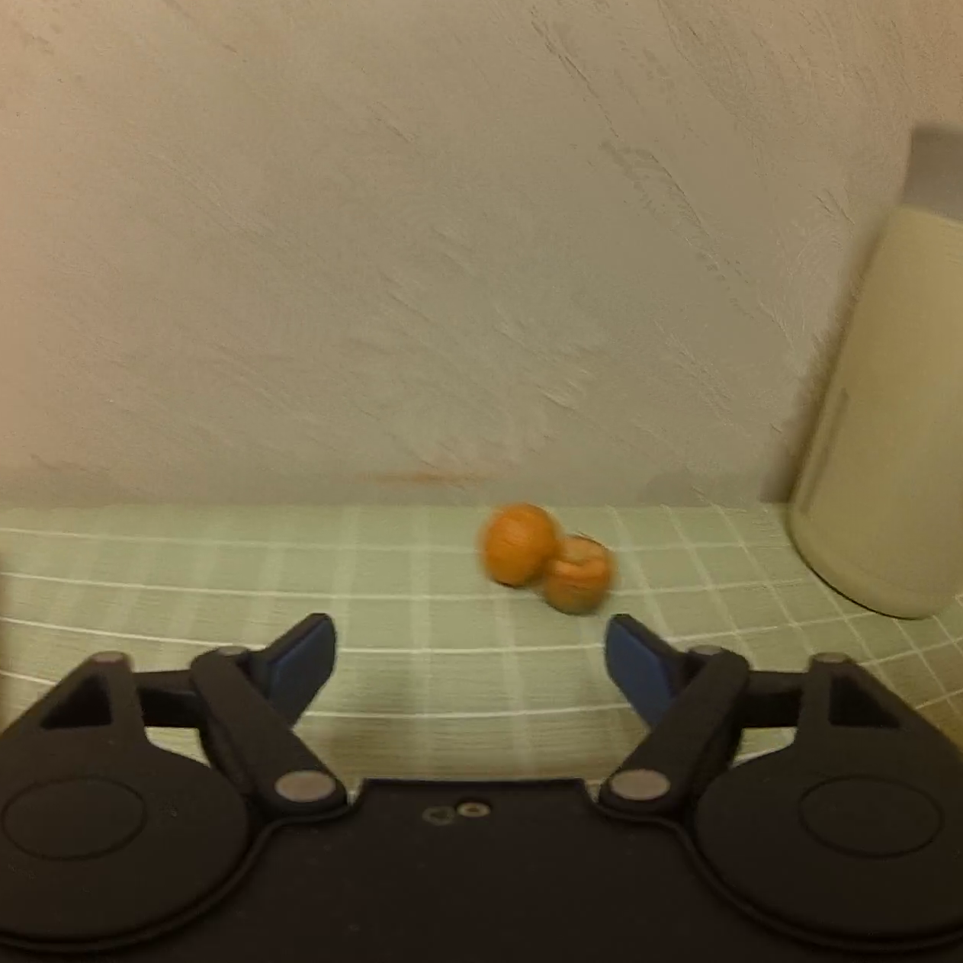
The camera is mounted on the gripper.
how wide the small orange fruit located at (520, 534) is in centimetres? Roughly is fine. Return JSON.
Answer: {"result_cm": 3}
